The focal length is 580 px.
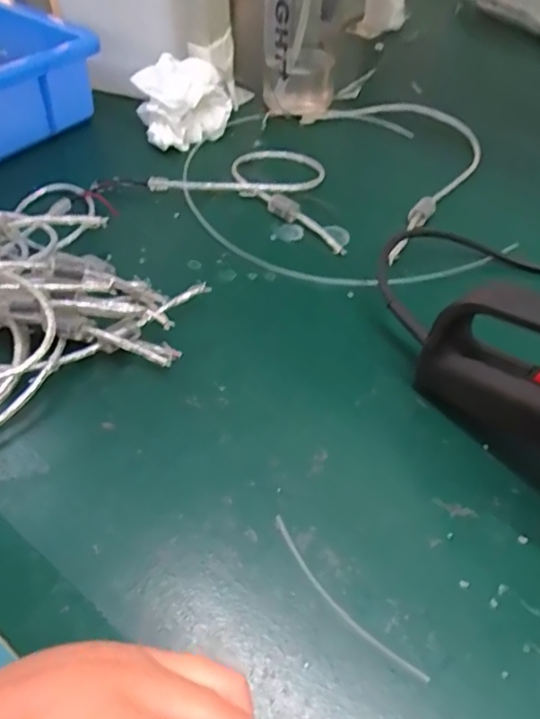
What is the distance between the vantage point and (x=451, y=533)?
1.060 feet

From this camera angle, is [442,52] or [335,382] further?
[442,52]

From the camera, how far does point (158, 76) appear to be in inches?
21.25

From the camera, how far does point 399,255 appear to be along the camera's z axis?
46.7 centimetres

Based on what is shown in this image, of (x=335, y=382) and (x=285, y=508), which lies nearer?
(x=285, y=508)

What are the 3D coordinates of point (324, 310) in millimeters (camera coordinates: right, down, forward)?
(41, -37, 432)

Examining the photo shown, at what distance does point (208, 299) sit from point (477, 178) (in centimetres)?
28.5

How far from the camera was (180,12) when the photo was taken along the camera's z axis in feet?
1.867

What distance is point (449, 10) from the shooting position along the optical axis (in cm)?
80.1

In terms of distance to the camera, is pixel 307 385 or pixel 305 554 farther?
pixel 307 385

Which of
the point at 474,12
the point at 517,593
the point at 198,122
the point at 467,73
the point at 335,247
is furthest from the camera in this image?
the point at 474,12

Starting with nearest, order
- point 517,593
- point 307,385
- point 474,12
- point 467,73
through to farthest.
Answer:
point 517,593
point 307,385
point 467,73
point 474,12

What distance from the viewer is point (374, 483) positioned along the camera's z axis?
13.38 inches

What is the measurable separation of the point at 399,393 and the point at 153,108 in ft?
1.186

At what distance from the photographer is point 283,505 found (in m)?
0.331

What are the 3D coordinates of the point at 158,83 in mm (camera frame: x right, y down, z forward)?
(-104, -258, 538)

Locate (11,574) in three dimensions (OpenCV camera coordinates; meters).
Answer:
(-0.134, 0.112, 0.299)

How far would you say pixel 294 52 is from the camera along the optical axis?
0.581 metres

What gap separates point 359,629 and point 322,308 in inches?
8.88

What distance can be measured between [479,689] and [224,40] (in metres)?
0.564

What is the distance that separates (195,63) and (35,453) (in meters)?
0.403

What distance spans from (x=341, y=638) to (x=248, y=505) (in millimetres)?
85

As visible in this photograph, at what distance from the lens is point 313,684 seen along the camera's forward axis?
10.76 inches
